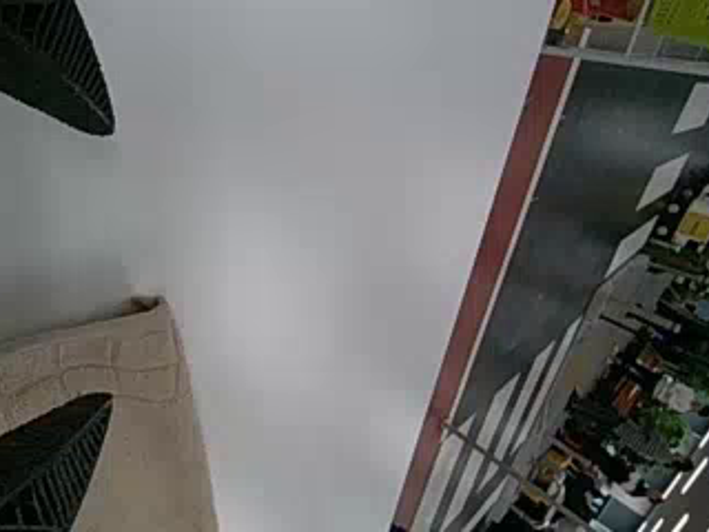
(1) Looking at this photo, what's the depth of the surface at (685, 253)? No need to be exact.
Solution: The camera sees the surface at (685, 253) at a depth of 7744 millimetres.
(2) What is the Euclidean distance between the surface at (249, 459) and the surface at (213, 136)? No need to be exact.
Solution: Measured in 3D, the distance from the surface at (249, 459) to the surface at (213, 136) is 296 millimetres.
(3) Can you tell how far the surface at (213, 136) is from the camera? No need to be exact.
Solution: The distance between the camera and the surface at (213, 136) comes out to 257 millimetres.
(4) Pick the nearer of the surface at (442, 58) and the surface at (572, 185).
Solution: Measured from the camera, the closer of the surface at (442, 58) and the surface at (572, 185) is the surface at (442, 58).
